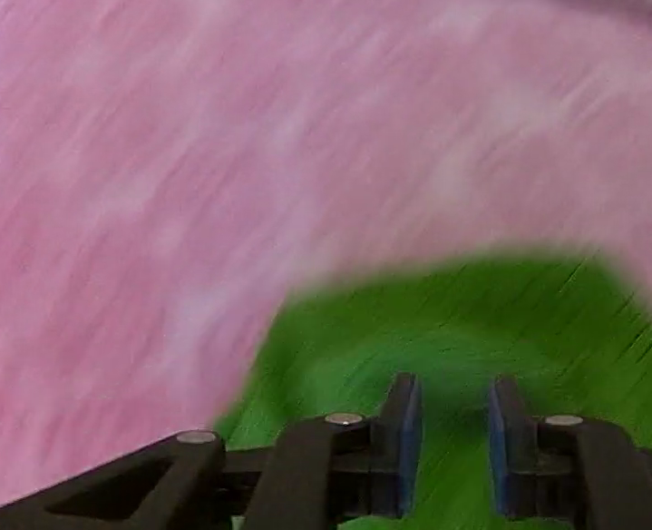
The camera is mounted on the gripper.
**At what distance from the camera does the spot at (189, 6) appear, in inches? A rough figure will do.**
26 inches

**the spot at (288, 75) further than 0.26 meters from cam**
yes

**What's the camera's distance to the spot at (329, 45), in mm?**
645 millimeters

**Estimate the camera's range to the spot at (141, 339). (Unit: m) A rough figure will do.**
0.48 meters

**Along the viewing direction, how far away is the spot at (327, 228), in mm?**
548 millimeters

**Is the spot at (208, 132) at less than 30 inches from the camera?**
yes

